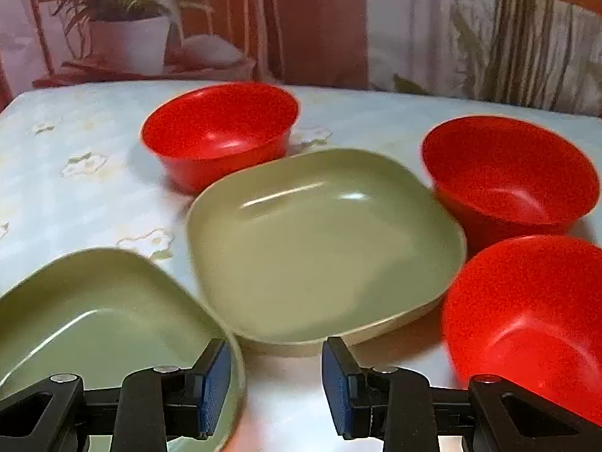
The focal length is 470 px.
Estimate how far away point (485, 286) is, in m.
0.21
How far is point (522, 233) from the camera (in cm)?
22.5
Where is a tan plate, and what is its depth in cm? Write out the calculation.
Location: (306, 248)
Endpoints: (198, 282), (450, 216)
Size in pixels = sqrt((450 - 198)^2 + (282 - 216)^2) = 260 px
Actual size: about 14.9 cm
Depth = focal length * actual size / size in pixels = 470 * 14.9 / 260 = 26.9 cm
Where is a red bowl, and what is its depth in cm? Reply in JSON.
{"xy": [556, 316], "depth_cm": 21.3}
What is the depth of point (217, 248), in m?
0.29
